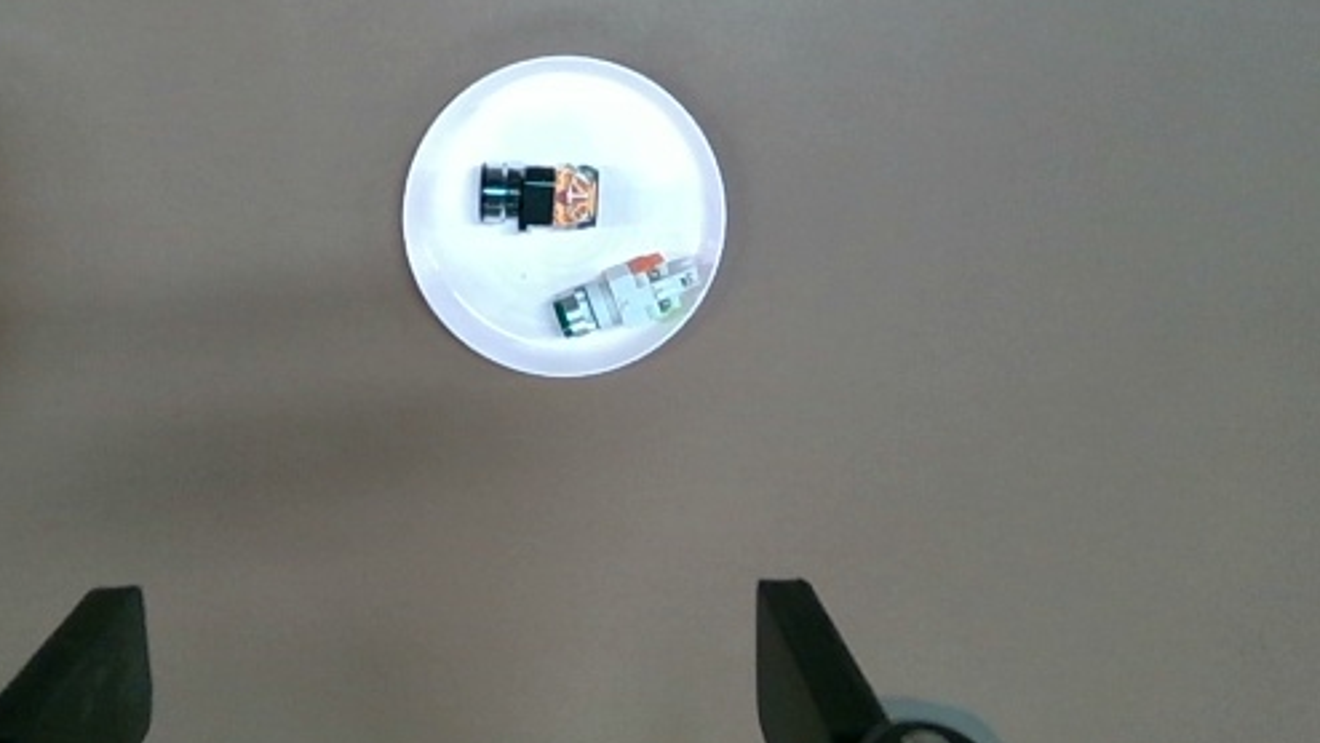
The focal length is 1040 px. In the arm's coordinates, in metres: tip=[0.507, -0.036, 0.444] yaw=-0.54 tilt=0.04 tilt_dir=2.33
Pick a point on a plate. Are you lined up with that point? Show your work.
Plate: pixel (492, 281)
Spot straight below the gripper: (522, 247)
Error right in the image ~ -0.017 m
Error up in the image ~ -0.020 m
Image right, in the arm's axes = (cos(yaw), sin(yaw)) = (cos(-0.54), sin(-0.54)) = (0.858, -0.514)
Image up, in the arm's axes = (-sin(yaw), cos(yaw)) = (0.514, 0.858)
Move = error right * image right + error up * image up = -0.017 * (0.858, -0.514) + (-0.020) * (0.514, 0.858) = (-0.025, -0.008) m
New position = tip + move = (0.507, -0.036) + (-0.025, -0.008) = (0.482, -0.044) m
Length of the move = sqrt((-0.025)**2 + (-0.008)**2) = 0.026 m
Lined up (within 0.02 m)? 0.026 >= 0.02, so no
